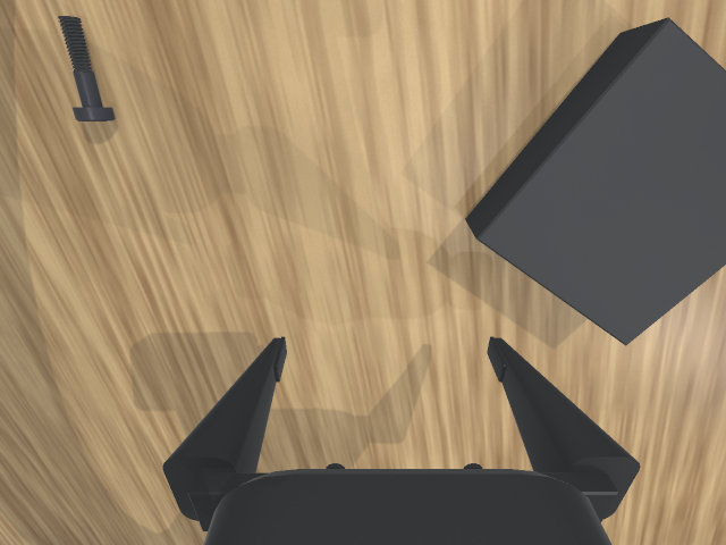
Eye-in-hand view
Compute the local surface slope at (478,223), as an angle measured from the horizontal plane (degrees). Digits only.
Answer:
90
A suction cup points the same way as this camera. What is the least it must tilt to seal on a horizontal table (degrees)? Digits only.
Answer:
24
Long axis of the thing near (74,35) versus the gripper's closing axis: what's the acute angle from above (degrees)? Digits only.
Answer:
90
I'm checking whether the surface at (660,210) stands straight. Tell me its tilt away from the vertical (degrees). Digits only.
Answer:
90
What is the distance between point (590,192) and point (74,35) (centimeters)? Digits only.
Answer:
21.4
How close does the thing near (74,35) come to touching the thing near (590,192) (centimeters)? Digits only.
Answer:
16.7
